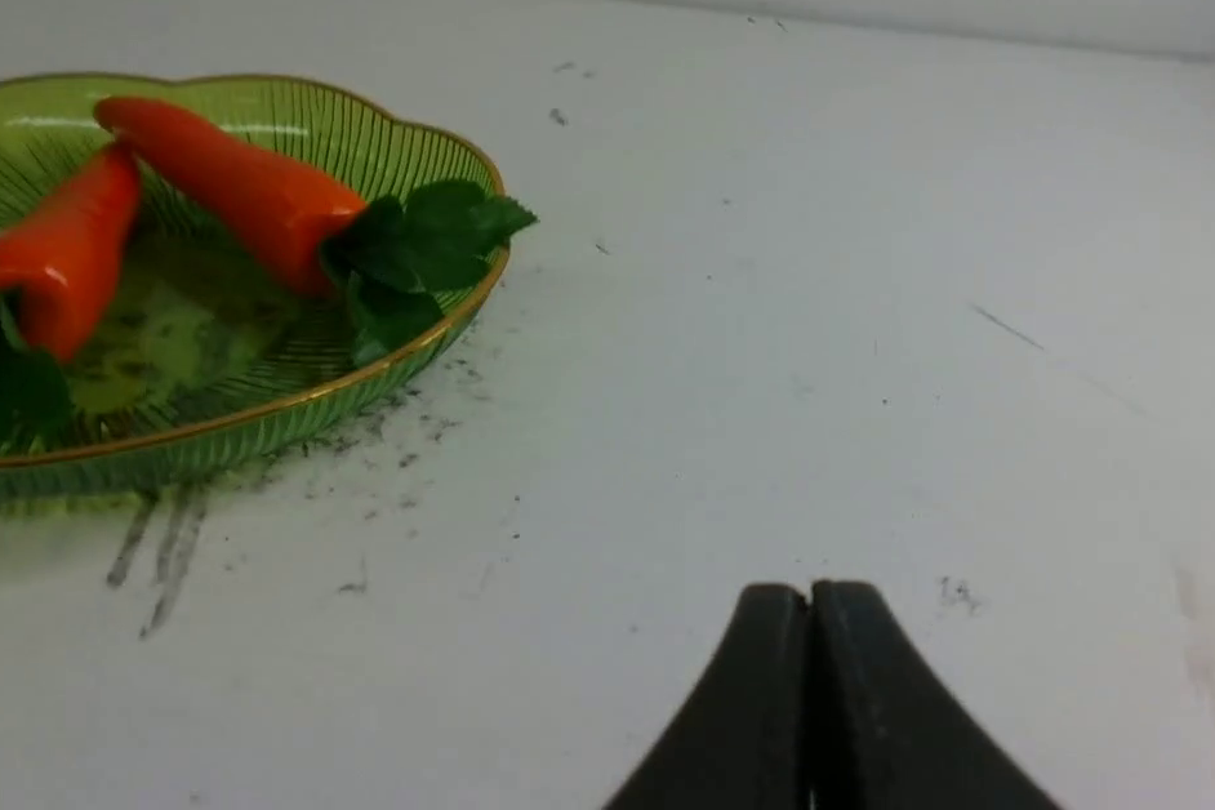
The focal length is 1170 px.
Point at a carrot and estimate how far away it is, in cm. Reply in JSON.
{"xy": [50, 259], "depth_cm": 35.1}
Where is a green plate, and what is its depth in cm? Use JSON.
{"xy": [210, 373], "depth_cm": 37.6}
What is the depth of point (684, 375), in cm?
40.2
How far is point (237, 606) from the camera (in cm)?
30.0
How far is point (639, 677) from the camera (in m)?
0.294
